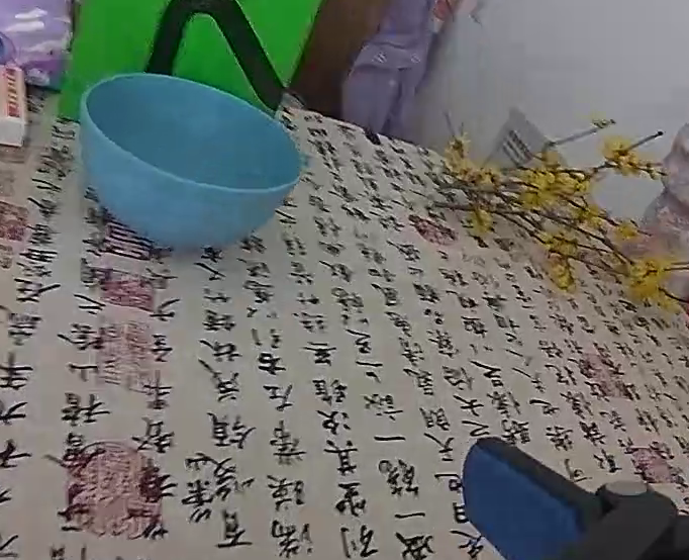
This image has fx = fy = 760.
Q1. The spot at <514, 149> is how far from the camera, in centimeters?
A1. around 168.8cm

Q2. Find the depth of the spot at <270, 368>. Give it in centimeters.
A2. around 42.0cm

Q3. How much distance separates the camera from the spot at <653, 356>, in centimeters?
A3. around 63.2cm

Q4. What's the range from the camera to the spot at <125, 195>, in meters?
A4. around 0.416m

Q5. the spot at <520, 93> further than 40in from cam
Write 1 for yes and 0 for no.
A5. 1

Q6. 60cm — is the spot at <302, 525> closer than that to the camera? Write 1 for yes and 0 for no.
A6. 1

